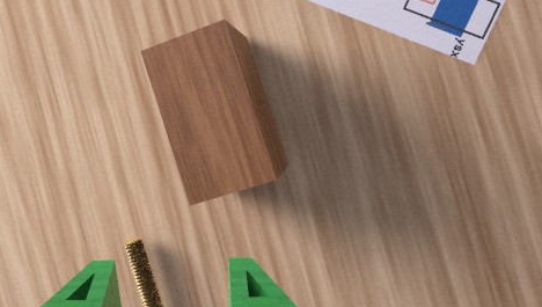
Input: Please identify which of the spot at pixel <123, 136> and the spot at pixel <178, 72> is nearest the camera.
Output: the spot at pixel <178, 72>
Input: Report the depth value at the block at <214, 111>.
Output: 7 in
Input: What's the z-distance of the spot at pixel <409, 59> from the camera?
Output: 8 in
Input: Tell me how far it is between the spot at pixel <409, 59> and the block at <214, 111>.
Output: 3 in
Input: Estimate the real-world distance between the spot at pixel <170, 163> and the spot at pixel <402, 227>.
Output: 4 in
Input: The spot at pixel <170, 163> is less than 5 in from camera, true?
Output: no
